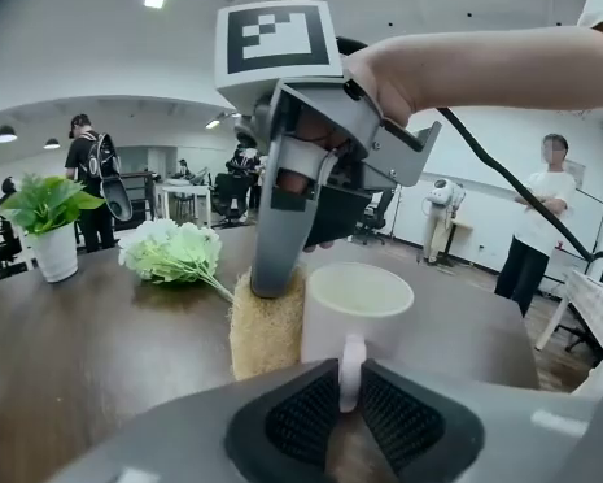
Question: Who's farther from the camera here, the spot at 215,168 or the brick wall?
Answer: I don't see a brick wall.

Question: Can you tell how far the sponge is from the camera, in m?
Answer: 0.13 m.

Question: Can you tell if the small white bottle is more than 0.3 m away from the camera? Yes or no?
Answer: I don't see any small white bottle in this image.

